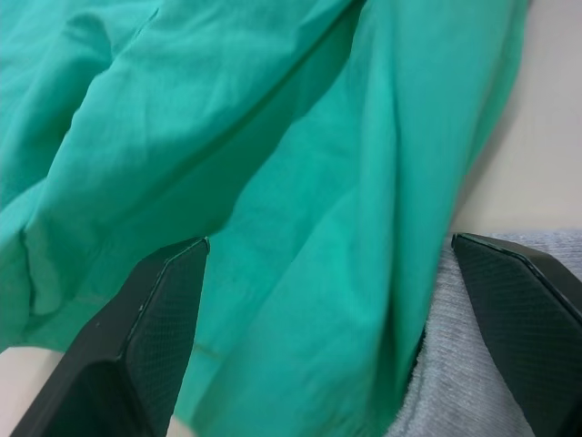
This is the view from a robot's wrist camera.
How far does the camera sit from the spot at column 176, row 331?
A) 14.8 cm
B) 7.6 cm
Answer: B) 7.6 cm
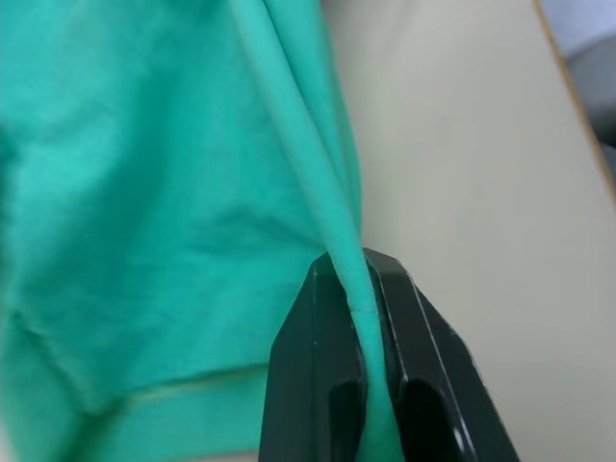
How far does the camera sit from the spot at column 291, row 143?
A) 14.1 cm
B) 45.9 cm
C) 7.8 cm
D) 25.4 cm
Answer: C) 7.8 cm
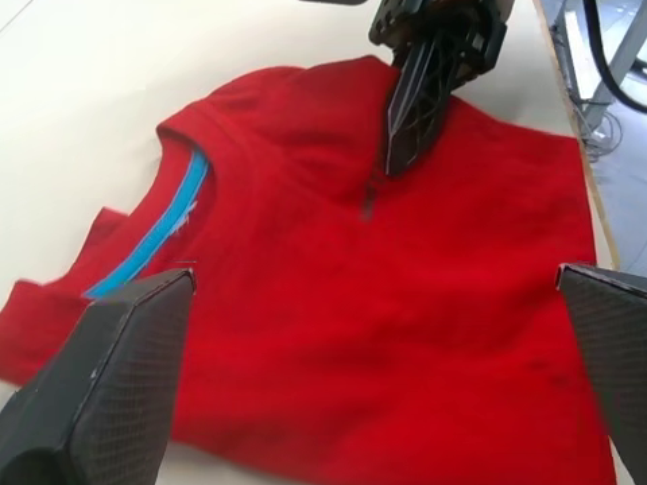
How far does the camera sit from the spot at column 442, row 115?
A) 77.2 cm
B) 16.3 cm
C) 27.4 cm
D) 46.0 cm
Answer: C) 27.4 cm
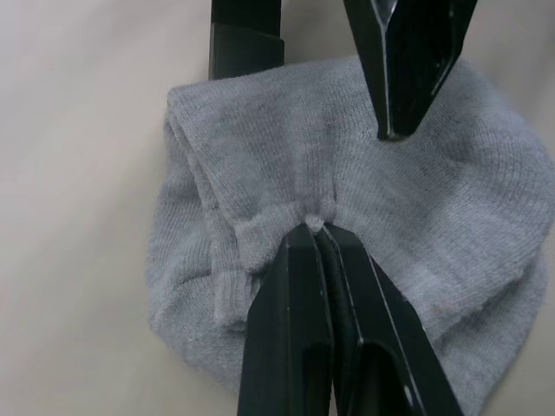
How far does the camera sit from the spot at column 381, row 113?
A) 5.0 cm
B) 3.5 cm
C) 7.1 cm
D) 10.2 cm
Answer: C) 7.1 cm
